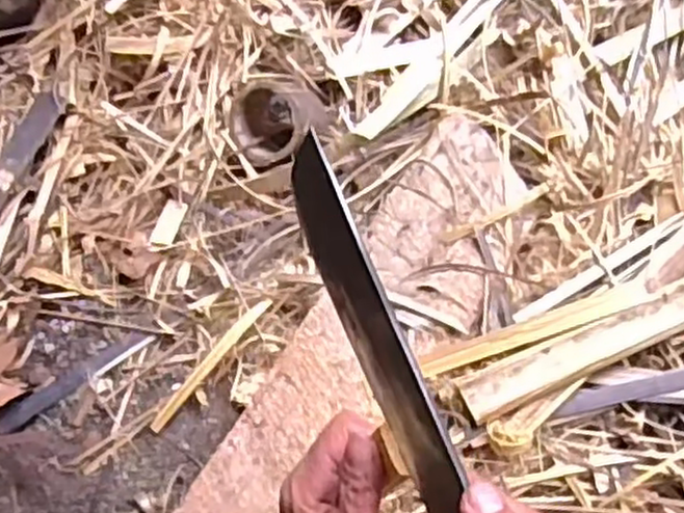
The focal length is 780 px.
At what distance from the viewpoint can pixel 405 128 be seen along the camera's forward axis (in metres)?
0.73

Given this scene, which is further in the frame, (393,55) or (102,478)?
(393,55)

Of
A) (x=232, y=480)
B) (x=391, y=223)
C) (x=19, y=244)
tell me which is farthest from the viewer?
(x=19, y=244)

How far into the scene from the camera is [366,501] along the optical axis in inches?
14.62

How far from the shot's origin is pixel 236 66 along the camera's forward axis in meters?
0.75

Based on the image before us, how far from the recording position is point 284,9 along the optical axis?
774mm

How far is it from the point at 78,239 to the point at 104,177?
6.8 centimetres

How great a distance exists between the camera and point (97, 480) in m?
0.63

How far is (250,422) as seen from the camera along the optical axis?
1.955 ft

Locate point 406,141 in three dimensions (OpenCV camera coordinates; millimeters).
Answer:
(61, -107, 719)

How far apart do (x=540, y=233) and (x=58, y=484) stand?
17.11 inches

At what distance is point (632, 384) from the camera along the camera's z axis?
581 millimetres

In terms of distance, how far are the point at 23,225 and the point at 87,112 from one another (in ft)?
0.42

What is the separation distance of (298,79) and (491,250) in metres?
0.26

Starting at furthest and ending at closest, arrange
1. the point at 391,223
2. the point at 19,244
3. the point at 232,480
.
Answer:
the point at 19,244
the point at 391,223
the point at 232,480

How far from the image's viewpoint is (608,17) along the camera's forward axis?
28.96 inches

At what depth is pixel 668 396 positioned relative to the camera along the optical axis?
58.7 cm

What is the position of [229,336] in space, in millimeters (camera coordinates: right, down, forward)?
(-92, 66, 648)

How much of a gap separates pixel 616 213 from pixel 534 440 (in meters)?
0.20

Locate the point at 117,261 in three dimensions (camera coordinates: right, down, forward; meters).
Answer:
(-0.194, 0.004, 0.691)

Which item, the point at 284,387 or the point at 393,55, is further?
the point at 393,55

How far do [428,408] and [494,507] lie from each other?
0.05 metres
